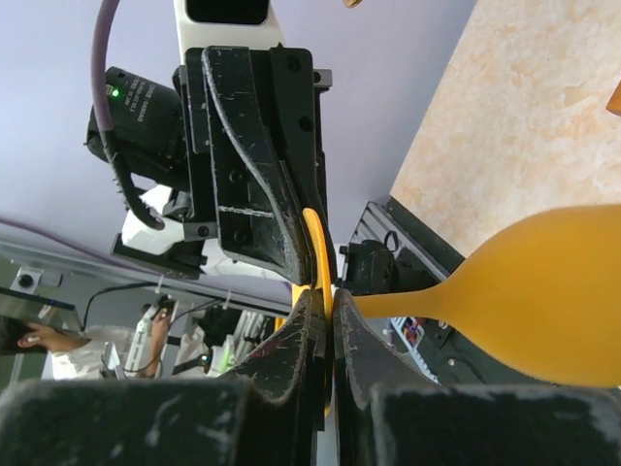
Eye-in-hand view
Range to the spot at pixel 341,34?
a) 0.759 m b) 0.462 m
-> a
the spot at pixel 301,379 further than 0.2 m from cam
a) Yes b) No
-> b
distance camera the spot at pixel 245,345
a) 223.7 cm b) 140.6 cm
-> b
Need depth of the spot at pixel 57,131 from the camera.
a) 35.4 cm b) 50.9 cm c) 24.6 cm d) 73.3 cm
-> d
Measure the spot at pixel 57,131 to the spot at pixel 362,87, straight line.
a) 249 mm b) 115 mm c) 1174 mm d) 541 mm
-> d
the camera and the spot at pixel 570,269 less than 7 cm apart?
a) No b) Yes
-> a
